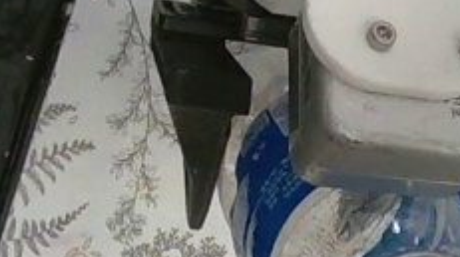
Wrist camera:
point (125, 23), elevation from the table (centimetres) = 0
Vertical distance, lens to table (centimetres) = 39
